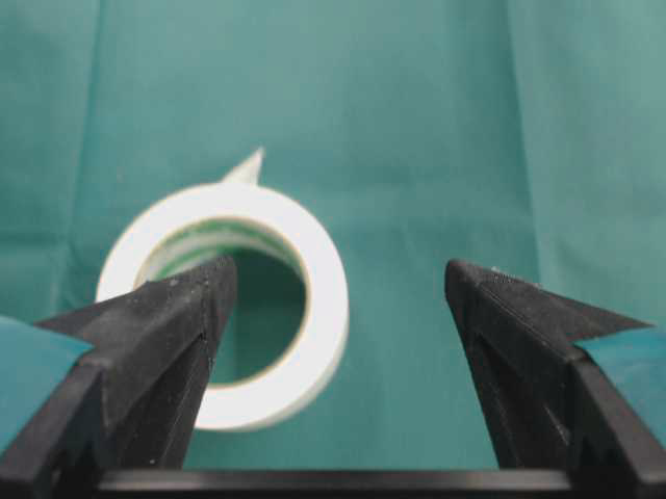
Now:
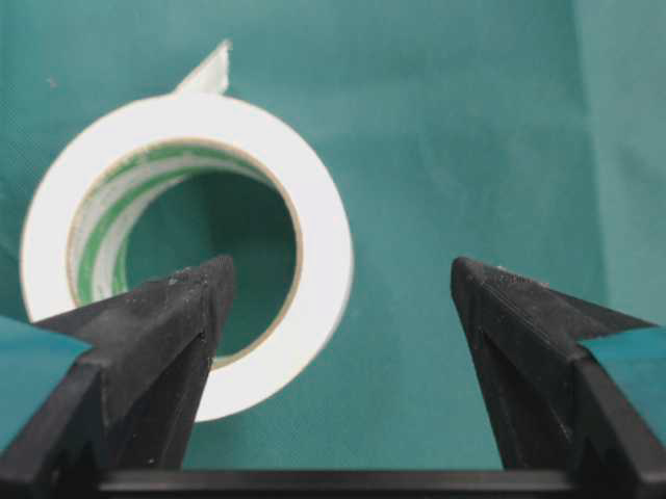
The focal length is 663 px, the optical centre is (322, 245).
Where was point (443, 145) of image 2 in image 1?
[421, 234]
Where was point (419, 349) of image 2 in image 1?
[399, 393]
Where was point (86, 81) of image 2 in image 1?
[148, 178]
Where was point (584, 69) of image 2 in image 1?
[529, 182]
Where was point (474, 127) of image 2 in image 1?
[444, 222]
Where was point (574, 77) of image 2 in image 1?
[522, 188]
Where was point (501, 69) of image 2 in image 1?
[466, 180]
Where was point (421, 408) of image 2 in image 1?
[400, 440]
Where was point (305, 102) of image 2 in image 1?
[316, 199]
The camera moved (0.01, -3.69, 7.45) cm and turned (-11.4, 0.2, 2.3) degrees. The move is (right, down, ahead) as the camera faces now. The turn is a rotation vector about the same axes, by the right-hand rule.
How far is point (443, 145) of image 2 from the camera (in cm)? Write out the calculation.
Same point in image 1: (421, 234)
Lens distortion: small
With the camera's turn undone = (421, 234) rotated by (11.4, -0.2, -2.3) degrees = (418, 96)
Shift in y = 96 - 145 = -49 px
Pixels from centre = 96 - 245 = -149 px
Depth = (focal length * move down - pixels from centre * move ahead) / shift = (663 * (-3.69) - (-149) * 7.45) / (-49) = (-2446.47 - (-1110.05)) / (-49) = -1336.42 / (-49) = 27.3 cm
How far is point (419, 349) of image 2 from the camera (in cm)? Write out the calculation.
Same point in image 1: (399, 393)
Lens distortion: small
With the camera's turn undone = (399, 393) rotated by (11.4, -0.2, -2.3) degrees = (398, 256)
Shift in y = 256 - 349 = -93 px
Pixels from centre = 256 - 245 = 11 px
Depth = (focal length * move down - pixels from centre * move ahead) / shift = (663 * (-3.69) - 11 * 7.45) / (-93) = (-2446.47 - 81.95) / (-93) = -2528.42 / (-93) = 27.2 cm
